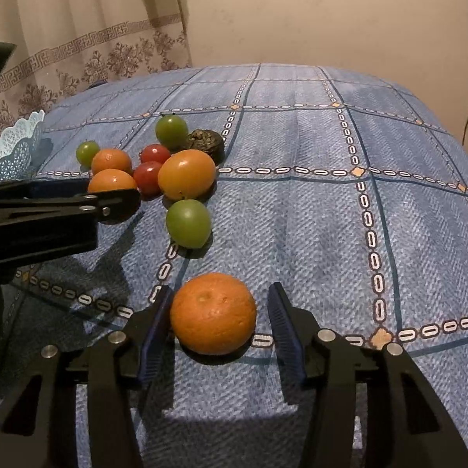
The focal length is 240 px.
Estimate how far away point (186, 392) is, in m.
0.096
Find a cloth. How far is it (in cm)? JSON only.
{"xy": [344, 196], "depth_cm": 15.6}
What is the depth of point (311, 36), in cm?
72.5
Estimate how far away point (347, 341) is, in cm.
6.7
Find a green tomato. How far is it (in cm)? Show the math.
Pixel: (188, 224)
Edges: (188, 199), (188, 248)
Size in pixels = 248 − 199 = 49 px
Actual size ≈ 2.9 cm
Distance = focal length × actual size ÷ size in pixels = 240 × 2.9 ÷ 49 = 14.2 cm
